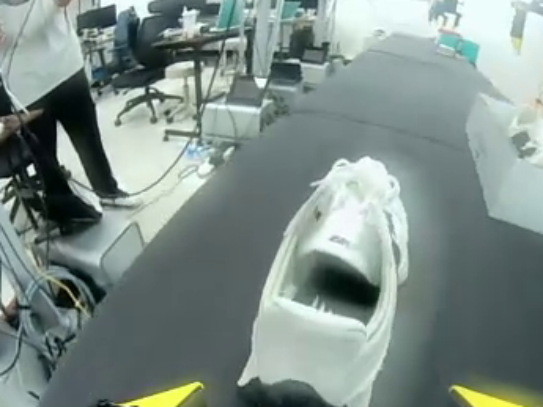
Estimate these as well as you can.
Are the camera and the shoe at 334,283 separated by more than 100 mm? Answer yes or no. Yes.
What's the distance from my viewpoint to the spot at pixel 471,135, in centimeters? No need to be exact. Roughly 60 cm.
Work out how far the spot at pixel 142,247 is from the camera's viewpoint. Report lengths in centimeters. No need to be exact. Roughly 117 cm.
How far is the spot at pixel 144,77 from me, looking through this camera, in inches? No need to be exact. Roughly 107 in.
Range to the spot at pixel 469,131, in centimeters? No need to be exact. Roughly 62 cm.
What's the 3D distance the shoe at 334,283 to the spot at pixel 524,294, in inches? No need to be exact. Roughly 9 in.
